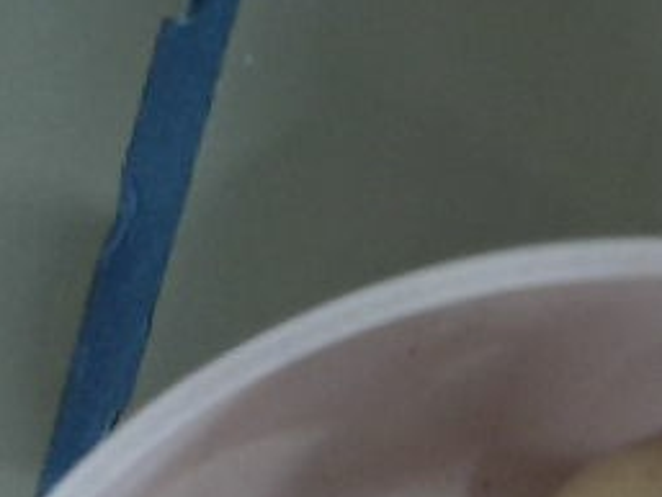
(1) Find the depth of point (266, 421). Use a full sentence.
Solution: The distance between the lens and point (266, 421) is 0.169 meters.
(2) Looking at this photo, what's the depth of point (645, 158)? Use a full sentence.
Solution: The distance between the camera and point (645, 158) comes out to 0.170 meters.
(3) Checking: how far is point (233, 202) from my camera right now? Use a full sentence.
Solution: The range from the camera to point (233, 202) is 0.178 meters.
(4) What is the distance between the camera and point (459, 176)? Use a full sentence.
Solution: The depth at point (459, 176) is 0.173 meters.
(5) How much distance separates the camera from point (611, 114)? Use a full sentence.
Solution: The distance from the camera to point (611, 114) is 0.169 meters.
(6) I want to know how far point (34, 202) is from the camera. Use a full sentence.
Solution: The distance between the lens and point (34, 202) is 0.181 meters.
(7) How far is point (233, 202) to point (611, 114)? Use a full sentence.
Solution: The real-world distance between point (233, 202) and point (611, 114) is approximately 0.057 meters.
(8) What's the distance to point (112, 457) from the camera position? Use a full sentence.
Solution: The z-distance from the camera to point (112, 457) is 0.182 meters.
